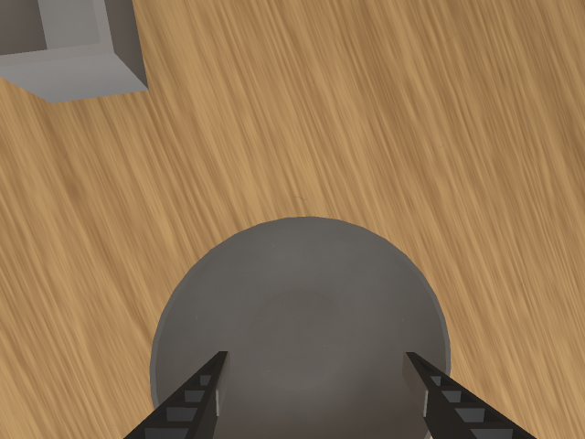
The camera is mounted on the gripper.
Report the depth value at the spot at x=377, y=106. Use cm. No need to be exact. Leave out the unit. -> 23
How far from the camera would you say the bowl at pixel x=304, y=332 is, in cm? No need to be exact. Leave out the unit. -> 22
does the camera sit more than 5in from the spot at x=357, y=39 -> yep
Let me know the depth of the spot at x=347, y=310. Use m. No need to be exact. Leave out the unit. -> 0.22
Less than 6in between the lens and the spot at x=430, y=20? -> nope
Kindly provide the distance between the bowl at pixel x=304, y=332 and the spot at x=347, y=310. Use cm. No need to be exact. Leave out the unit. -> 3
